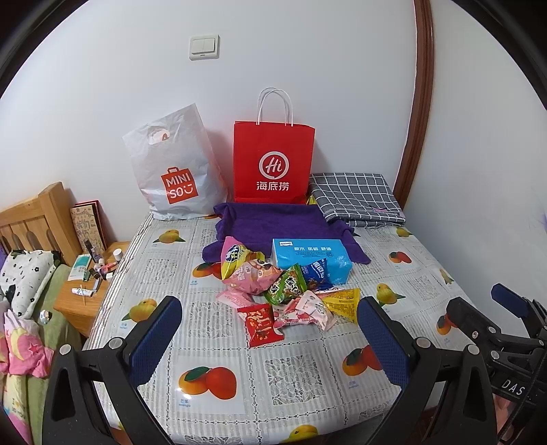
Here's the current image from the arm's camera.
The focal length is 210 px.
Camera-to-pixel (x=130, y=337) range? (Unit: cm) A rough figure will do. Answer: Around 7cm.
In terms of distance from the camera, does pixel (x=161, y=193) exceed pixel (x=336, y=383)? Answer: yep
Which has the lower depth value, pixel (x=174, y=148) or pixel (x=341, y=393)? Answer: The closer one is pixel (x=341, y=393).
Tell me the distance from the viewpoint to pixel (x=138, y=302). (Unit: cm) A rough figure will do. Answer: The depth is 33cm.
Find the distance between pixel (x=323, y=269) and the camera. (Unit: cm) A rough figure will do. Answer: Approximately 38cm.
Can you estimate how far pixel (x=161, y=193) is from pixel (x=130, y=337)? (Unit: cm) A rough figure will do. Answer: They're about 55cm apart.
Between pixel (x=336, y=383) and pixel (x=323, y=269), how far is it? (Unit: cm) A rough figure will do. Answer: Estimated: 20cm.
